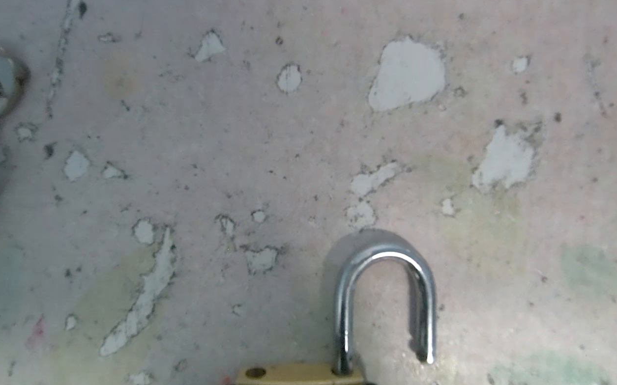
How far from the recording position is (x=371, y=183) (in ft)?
0.310

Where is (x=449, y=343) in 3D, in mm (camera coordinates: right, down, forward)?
(41, 41, 96)

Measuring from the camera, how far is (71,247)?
0.092 m

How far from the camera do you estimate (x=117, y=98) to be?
0.300ft

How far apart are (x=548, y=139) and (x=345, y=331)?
7.6 cm

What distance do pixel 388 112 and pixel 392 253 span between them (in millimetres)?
37

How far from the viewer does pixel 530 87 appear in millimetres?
95

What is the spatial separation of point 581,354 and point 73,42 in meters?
0.167

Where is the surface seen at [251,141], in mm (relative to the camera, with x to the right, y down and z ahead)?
(-16, -13, 93)

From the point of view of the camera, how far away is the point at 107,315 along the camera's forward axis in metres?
0.093

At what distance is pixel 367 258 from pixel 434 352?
33 millimetres

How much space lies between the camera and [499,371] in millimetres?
97

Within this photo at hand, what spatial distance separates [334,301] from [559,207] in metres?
0.069

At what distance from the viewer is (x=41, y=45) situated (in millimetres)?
90

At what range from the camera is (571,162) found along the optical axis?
0.096 m

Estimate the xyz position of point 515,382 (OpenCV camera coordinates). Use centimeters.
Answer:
(6.1, 5.3, 9.7)

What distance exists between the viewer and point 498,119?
95 millimetres

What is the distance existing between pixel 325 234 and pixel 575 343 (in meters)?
0.079
